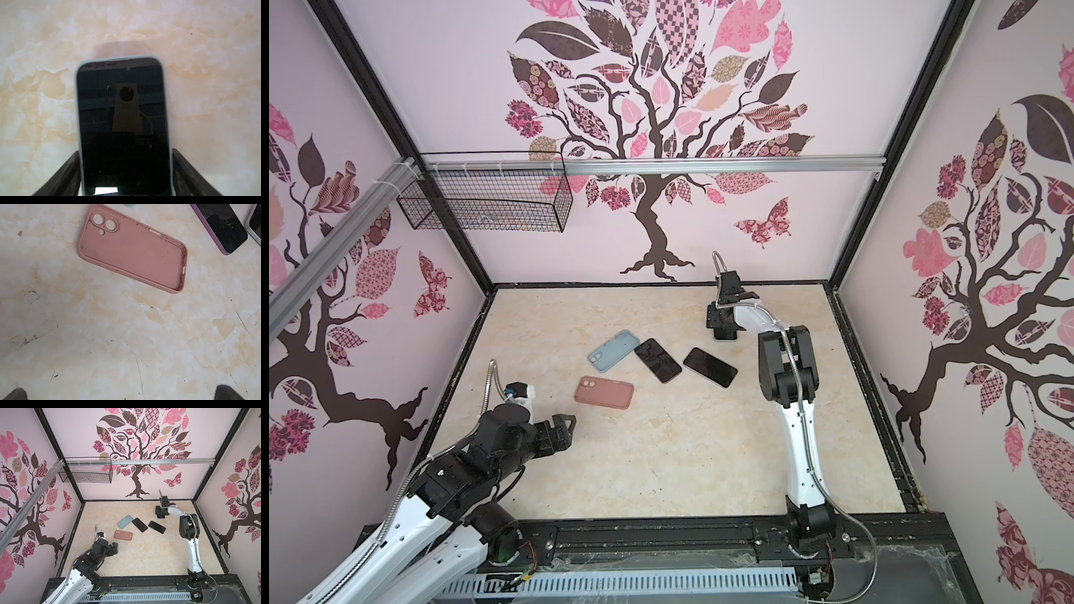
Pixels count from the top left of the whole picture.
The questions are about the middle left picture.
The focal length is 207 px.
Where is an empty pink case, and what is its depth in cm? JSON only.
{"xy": [133, 248], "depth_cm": 27.8}
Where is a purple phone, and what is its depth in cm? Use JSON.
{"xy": [213, 209], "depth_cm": 34.5}
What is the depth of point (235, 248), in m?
0.340
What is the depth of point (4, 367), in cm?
19.5
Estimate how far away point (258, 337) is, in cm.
31.6
